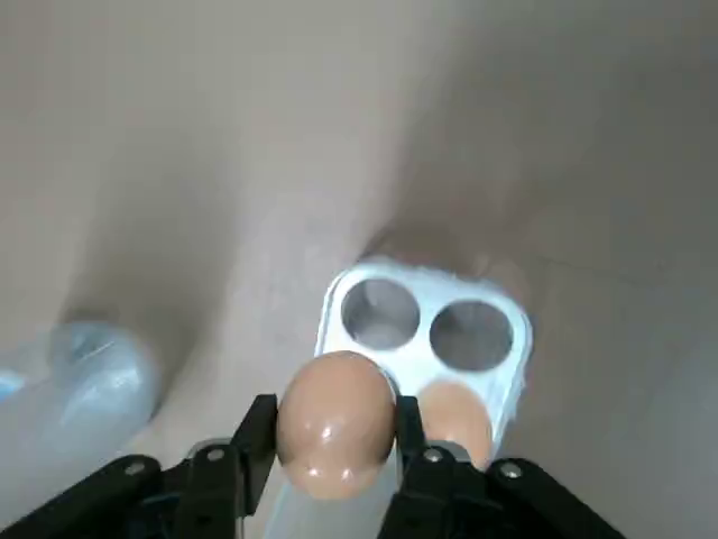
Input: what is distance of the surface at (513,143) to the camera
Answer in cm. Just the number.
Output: 22.2
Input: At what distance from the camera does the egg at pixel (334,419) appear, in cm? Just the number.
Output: 14.1
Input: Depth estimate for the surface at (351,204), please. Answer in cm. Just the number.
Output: 24.2
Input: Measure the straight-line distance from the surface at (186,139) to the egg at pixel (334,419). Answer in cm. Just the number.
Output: 18.8
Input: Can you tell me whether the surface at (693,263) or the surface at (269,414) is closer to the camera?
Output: surface at (269,414)
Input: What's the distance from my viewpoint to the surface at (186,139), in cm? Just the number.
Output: 24.8
